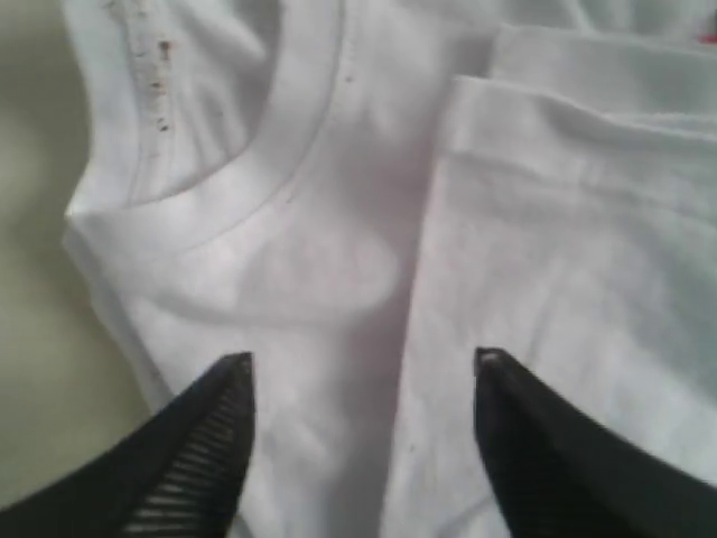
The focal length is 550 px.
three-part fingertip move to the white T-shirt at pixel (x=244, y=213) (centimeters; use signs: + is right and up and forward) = (-3.8, +1.8, +7.2)
